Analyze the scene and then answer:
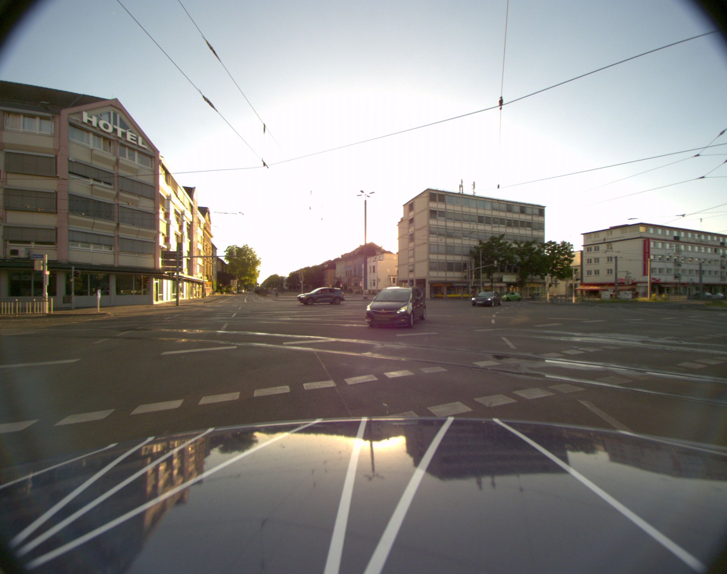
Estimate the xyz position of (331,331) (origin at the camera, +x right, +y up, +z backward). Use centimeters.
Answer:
(-125, -158, -967)

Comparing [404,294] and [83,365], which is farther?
[404,294]

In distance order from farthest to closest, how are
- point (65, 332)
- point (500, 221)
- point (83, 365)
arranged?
point (500, 221) > point (65, 332) > point (83, 365)

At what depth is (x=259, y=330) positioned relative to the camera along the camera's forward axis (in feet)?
32.7

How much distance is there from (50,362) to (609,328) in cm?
1730

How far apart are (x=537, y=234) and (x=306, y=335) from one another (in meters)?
60.6

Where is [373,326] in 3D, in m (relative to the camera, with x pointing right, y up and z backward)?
(0.32, -1.35, -9.58)

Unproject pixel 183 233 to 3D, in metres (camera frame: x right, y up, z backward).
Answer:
(-26.72, 8.39, -37.69)

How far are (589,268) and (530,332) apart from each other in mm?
72003

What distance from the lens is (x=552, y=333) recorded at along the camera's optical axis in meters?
9.31

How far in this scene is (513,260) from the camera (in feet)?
138

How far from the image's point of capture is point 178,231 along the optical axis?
35.8 metres

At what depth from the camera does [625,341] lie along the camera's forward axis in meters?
7.74

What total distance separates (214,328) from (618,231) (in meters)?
79.2

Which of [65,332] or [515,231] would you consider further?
[515,231]

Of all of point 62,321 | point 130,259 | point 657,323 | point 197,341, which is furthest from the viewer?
point 130,259

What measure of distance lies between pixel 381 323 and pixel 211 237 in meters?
71.9

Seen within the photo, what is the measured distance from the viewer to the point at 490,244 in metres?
42.4

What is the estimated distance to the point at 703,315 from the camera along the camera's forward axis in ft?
52.0

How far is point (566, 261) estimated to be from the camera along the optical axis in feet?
160

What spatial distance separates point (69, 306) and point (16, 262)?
475 centimetres

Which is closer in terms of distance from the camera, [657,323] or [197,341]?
[197,341]

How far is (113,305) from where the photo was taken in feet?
80.5
